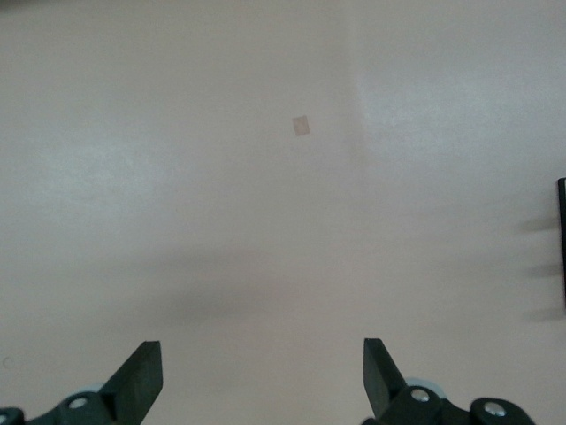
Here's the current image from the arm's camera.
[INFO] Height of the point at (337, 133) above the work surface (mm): 0
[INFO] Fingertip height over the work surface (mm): 414
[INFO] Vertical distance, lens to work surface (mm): 571
